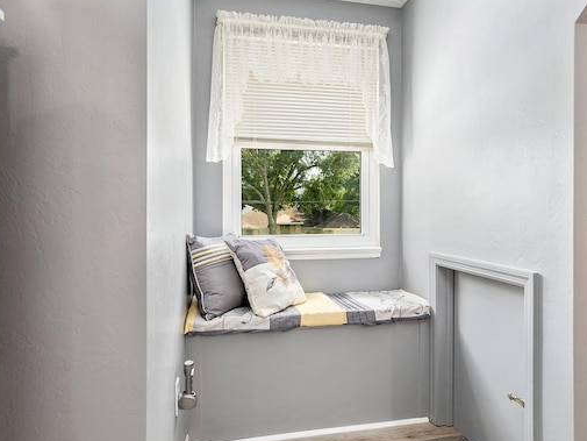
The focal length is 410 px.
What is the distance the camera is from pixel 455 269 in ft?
6.97

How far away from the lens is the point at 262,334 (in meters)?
2.18

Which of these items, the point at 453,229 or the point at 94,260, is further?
the point at 453,229

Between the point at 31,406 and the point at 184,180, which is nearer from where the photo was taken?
the point at 31,406

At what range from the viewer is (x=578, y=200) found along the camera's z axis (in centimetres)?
134

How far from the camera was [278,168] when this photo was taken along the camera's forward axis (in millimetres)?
2777

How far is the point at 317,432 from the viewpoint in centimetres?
222

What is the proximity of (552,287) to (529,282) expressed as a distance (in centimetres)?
10

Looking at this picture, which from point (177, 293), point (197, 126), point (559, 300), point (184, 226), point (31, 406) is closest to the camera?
point (31, 406)

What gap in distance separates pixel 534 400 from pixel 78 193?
168 centimetres

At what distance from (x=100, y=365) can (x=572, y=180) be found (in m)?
1.53

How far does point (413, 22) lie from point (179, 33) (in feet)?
5.12

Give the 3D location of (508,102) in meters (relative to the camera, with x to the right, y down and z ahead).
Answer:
(0.91, -0.50, 1.68)

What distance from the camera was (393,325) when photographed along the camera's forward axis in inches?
90.7

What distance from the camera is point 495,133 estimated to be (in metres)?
1.78

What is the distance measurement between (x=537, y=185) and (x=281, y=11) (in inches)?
76.4

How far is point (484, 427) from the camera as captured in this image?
200 cm

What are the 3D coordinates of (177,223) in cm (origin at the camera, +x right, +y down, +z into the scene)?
(-50, 1, 182)

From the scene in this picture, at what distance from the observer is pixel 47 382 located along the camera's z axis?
3.33ft

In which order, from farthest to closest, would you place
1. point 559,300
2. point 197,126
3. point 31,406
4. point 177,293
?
1. point 197,126
2. point 177,293
3. point 559,300
4. point 31,406

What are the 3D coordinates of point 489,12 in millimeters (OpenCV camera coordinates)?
(900, -953, 1822)

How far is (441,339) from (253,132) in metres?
1.69

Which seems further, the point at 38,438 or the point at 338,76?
the point at 338,76
